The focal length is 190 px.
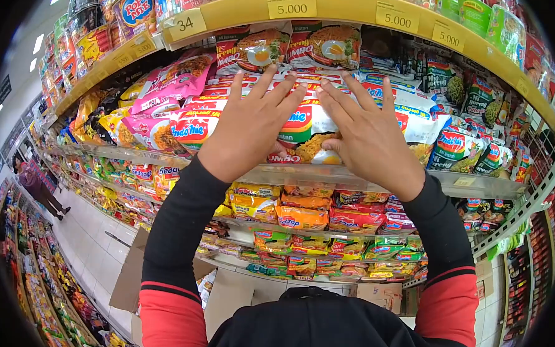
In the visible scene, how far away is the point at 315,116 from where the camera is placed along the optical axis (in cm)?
22.7

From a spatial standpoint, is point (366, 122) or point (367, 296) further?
point (367, 296)

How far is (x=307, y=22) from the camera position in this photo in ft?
0.846

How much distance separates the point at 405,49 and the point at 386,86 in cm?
23.6

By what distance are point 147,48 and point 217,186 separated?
0.811ft

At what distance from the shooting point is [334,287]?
1.194 metres

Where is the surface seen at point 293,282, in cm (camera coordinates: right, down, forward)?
(11.7, 81.5, 126.0)

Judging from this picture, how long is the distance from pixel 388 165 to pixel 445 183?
21.4 cm

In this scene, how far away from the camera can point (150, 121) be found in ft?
0.915

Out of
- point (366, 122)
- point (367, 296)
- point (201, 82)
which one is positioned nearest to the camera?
point (366, 122)

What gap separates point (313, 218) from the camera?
16.58 inches

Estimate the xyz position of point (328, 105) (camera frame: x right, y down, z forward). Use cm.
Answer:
(6.1, -8.3, 21.6)

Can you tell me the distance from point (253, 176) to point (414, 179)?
10.88 inches

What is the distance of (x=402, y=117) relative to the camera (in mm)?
208

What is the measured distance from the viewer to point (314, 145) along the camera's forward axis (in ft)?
0.811

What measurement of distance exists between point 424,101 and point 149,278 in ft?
1.627

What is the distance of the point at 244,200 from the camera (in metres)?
0.463

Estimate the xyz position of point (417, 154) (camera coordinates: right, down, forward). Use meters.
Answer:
(0.199, -0.027, 0.219)

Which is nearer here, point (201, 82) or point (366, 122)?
point (366, 122)

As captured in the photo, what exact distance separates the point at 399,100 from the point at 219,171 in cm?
27.3

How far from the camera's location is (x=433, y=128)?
0.636 ft

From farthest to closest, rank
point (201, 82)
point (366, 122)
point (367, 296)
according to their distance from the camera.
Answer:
1. point (367, 296)
2. point (201, 82)
3. point (366, 122)
